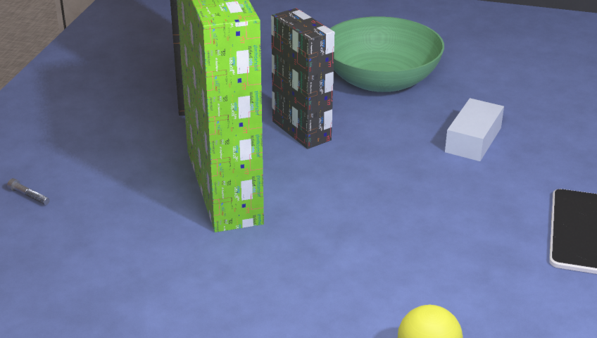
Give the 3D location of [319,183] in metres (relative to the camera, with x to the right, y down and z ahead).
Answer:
(0.029, 0.019, 1.277)

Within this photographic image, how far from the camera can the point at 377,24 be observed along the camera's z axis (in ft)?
5.125

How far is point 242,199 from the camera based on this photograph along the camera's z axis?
3.841ft

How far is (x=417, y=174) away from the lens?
129.6cm

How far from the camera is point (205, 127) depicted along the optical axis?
113.1cm

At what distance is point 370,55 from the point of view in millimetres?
1558

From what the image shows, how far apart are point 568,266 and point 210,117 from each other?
453mm

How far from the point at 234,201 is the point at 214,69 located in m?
0.185

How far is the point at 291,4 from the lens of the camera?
1.747 metres

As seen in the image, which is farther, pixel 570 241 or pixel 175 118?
pixel 175 118

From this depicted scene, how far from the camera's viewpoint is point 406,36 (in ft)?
5.098

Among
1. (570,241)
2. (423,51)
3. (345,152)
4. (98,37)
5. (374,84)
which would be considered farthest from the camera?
(98,37)

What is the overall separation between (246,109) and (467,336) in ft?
1.159

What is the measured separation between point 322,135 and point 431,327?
1.480ft

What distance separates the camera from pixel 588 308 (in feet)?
3.531

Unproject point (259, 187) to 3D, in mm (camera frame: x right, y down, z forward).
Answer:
(-47, 23, 1168)

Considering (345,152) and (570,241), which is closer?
(570,241)
